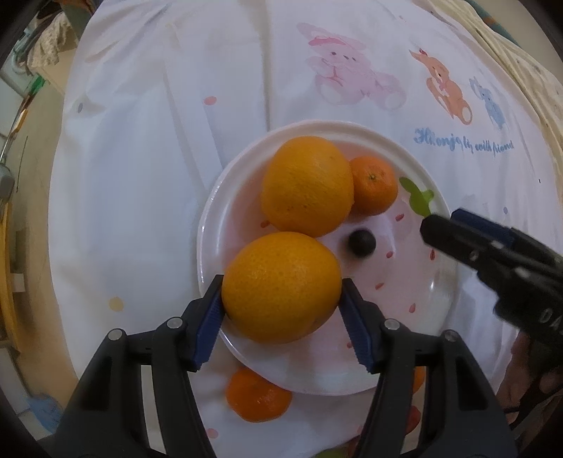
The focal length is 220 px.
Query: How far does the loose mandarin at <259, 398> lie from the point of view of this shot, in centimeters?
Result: I'd estimate 10.1 centimeters.
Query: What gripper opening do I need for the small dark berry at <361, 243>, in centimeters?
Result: 2.1 centimeters or so.
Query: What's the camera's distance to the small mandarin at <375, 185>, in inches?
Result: I'd say 5.4 inches.
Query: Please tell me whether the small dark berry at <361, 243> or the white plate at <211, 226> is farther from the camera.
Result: That's the small dark berry.
